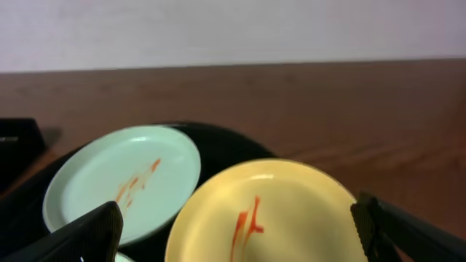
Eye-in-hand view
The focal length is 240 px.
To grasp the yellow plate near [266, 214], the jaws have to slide right.
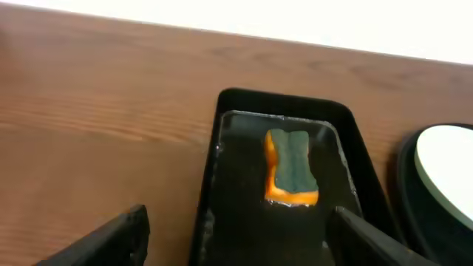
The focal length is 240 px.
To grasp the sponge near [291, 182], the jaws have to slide right.
